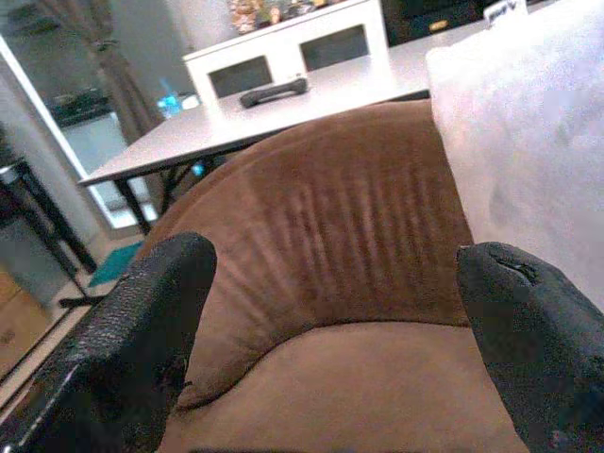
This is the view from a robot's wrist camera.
Of pixel x=545, y=313 and pixel x=219, y=149, the one sitting further away is pixel x=219, y=149.
Comparing the curved backrest at x=330, y=217 with pixel x=180, y=286, the object at greater depth is the curved backrest at x=330, y=217.
The curved backrest at x=330, y=217 and pixel x=253, y=126 are 339 millimeters apart.
The depth of pixel x=371, y=53 is 1320 millimeters.
In the depth comparison of pixel x=253, y=126 and pixel x=365, y=323, the closer one is pixel x=365, y=323.
Pixel x=272, y=144 has a depth from the camera of 741 millimeters.
